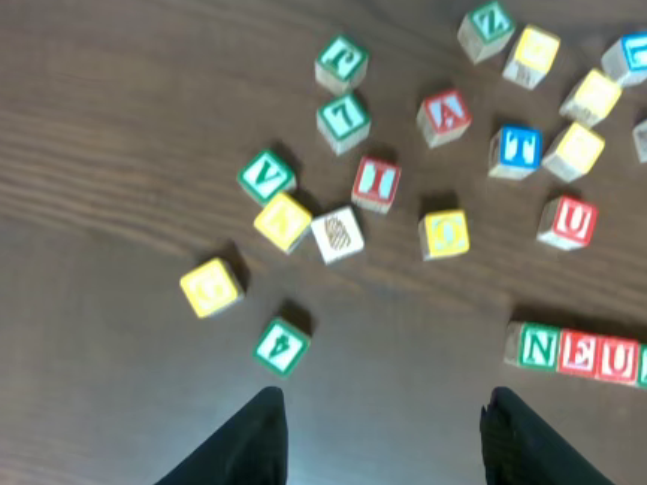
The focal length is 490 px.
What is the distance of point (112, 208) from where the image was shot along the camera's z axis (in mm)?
384

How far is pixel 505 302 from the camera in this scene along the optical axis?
0.366 metres

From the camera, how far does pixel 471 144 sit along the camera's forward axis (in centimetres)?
38.4

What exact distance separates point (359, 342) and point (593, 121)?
25.6cm

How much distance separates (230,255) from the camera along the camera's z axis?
1.236 ft

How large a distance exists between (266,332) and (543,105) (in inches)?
11.30

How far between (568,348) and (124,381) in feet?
1.053

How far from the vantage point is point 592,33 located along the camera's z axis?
1.293ft

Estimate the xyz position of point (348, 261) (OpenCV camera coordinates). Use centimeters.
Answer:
(2.0, 1.5, 37.4)

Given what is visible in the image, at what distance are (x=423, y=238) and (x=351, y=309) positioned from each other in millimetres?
77

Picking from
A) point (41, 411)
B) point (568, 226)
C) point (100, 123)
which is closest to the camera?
point (568, 226)

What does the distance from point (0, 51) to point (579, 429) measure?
533 mm

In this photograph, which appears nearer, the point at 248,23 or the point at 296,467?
the point at 296,467

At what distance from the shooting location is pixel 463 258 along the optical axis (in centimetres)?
37.2

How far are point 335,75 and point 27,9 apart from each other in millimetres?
249

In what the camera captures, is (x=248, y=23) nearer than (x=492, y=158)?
No

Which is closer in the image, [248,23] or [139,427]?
[139,427]

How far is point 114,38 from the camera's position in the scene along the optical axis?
402 millimetres

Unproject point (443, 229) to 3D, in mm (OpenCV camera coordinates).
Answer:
(87, -10, 345)

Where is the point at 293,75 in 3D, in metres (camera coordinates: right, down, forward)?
(-0.023, -0.134, 0.395)

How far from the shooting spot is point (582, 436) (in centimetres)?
35.2

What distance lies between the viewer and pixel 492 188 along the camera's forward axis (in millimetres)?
378

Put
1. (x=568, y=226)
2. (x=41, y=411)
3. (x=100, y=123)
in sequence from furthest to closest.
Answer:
(x=100, y=123) → (x=41, y=411) → (x=568, y=226)
